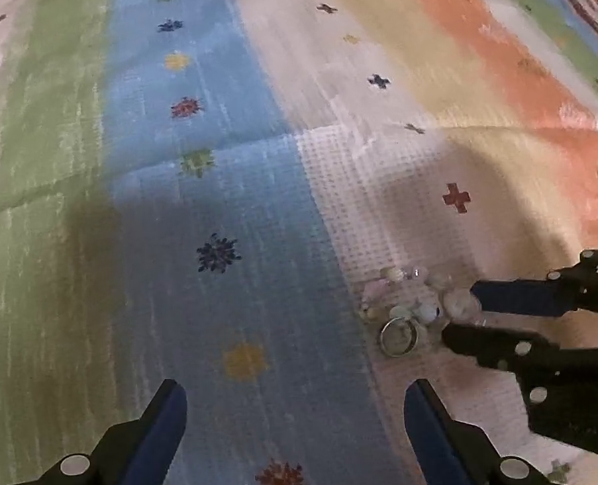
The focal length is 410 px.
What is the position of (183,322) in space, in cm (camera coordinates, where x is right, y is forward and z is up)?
(-5.6, 18.8, -3.8)

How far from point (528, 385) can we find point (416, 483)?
73mm

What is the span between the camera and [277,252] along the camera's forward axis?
0.690ft

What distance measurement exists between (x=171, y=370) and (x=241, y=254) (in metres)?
0.069

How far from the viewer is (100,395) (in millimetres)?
163

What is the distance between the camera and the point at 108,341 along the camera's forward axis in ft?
0.582

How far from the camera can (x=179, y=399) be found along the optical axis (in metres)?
0.109

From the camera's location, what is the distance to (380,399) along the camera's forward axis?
0.179 metres

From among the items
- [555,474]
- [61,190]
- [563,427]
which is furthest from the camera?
[61,190]

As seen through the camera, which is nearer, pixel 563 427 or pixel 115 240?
pixel 563 427

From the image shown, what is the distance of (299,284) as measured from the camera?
0.667 ft

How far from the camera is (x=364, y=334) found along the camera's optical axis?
19.3 centimetres

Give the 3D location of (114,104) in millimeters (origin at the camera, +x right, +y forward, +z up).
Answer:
(-128, 255, 100)

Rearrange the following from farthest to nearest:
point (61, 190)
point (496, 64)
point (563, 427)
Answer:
1. point (496, 64)
2. point (61, 190)
3. point (563, 427)

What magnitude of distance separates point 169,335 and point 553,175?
0.285 m

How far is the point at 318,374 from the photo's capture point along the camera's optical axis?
0.599 ft

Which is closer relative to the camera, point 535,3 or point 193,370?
point 193,370

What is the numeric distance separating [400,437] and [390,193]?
13.4 centimetres

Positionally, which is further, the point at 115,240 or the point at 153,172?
the point at 153,172

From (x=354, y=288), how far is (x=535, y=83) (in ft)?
0.992

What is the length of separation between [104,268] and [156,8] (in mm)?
269

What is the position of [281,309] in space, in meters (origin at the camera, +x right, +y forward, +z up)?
(-0.009, 0.196, -0.032)

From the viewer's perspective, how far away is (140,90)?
0.863ft
